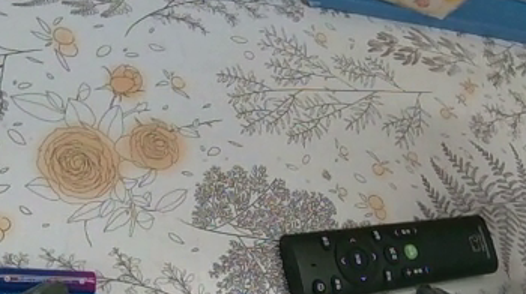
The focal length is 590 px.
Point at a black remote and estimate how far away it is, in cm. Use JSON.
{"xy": [373, 260], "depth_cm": 32.8}
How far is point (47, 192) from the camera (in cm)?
27.4
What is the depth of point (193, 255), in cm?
29.6
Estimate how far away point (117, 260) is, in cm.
27.8
